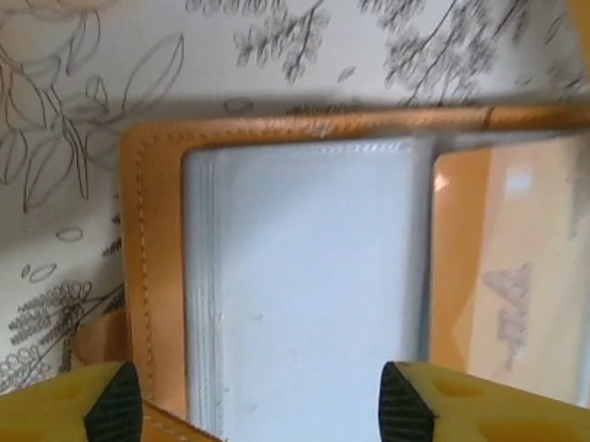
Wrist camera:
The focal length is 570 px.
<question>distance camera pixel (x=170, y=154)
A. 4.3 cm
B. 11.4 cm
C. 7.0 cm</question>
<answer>B.</answer>
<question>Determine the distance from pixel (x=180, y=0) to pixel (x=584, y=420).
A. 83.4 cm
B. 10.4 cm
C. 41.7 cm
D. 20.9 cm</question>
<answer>B.</answer>
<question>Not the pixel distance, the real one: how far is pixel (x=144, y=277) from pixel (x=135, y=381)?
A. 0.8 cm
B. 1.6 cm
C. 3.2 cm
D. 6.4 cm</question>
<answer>C.</answer>
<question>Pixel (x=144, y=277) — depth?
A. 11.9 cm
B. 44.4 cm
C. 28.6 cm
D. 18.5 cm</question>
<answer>A.</answer>
